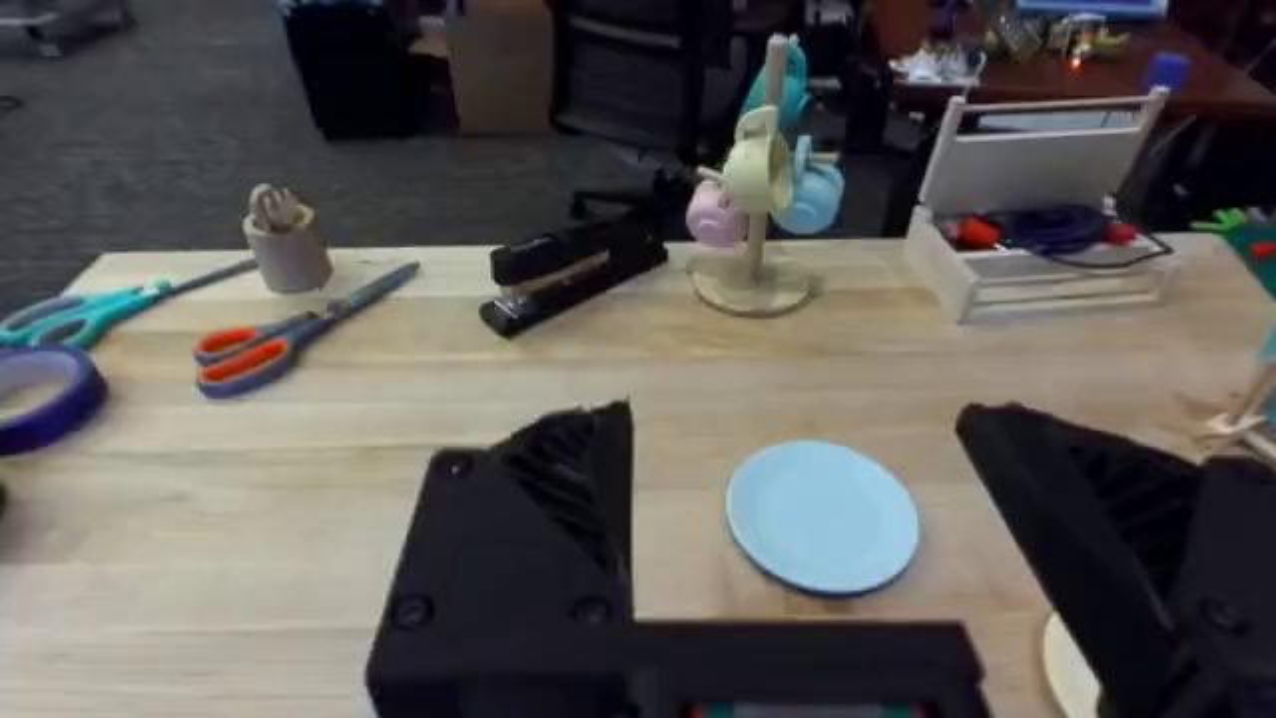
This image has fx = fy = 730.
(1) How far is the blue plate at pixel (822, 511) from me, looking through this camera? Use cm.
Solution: 45 centimeters
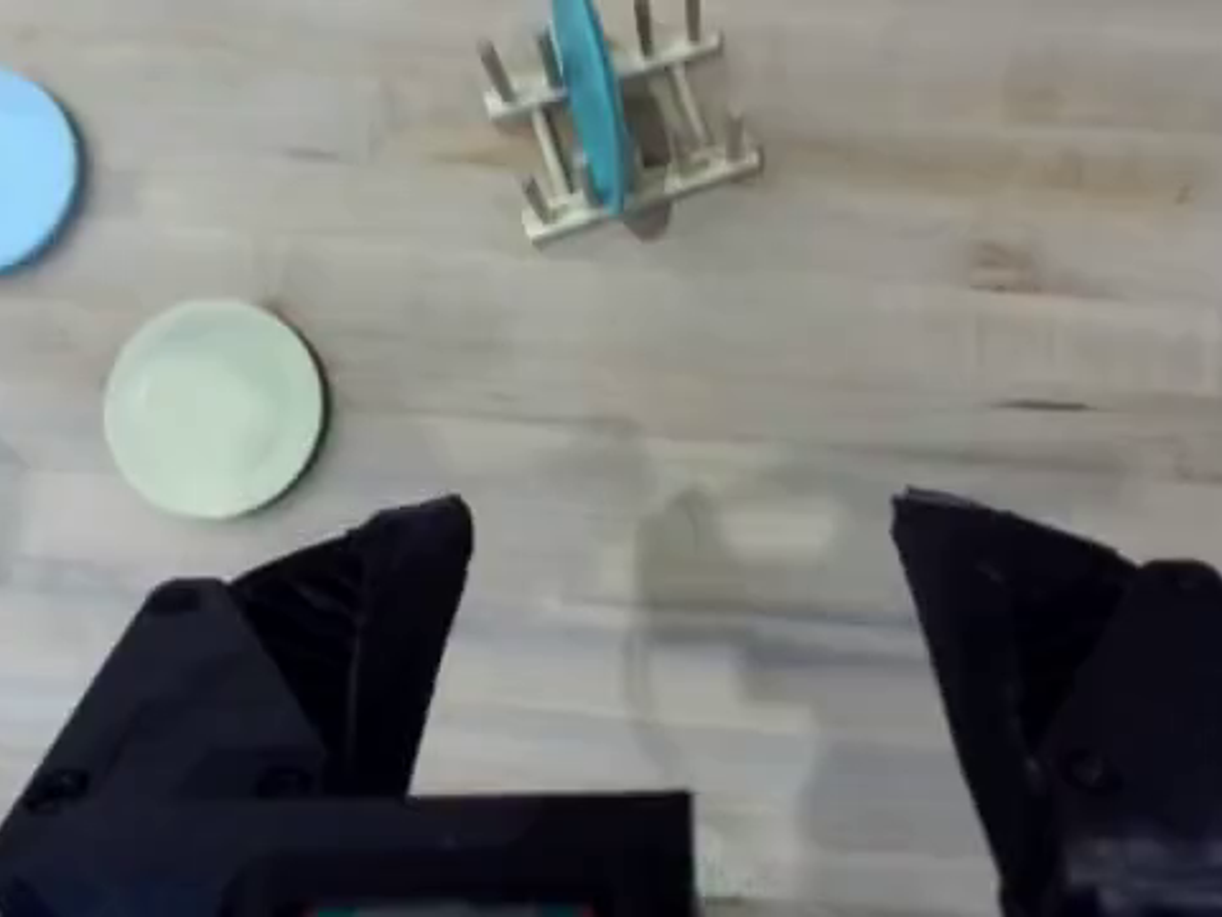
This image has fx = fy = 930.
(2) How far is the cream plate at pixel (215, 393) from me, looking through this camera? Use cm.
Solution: 49 centimeters
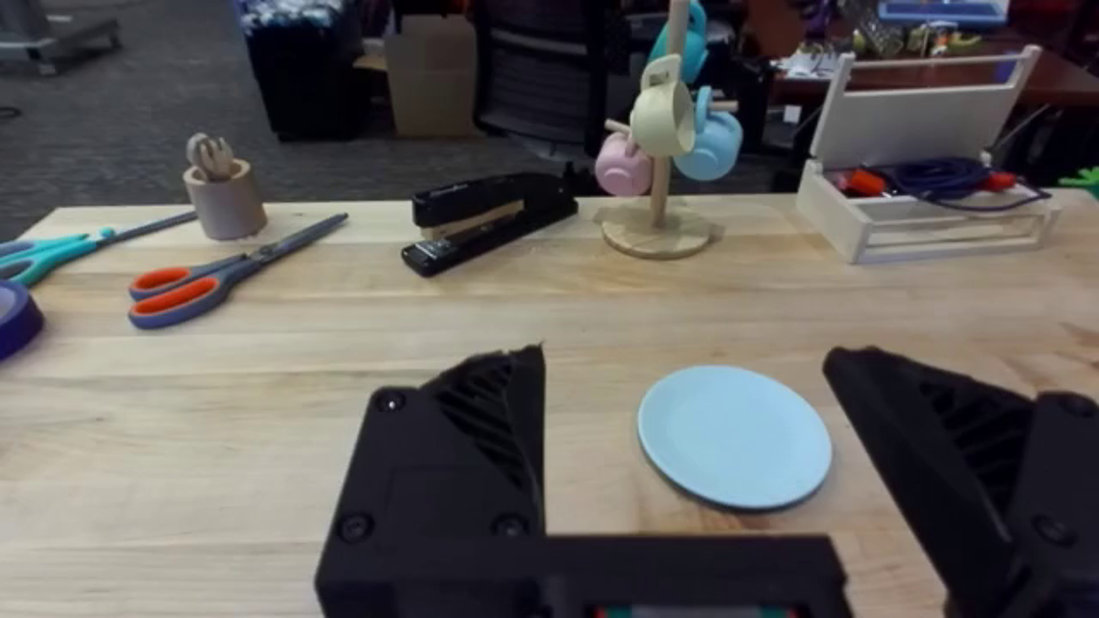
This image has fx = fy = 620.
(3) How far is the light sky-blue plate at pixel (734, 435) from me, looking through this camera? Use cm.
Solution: 38 centimeters
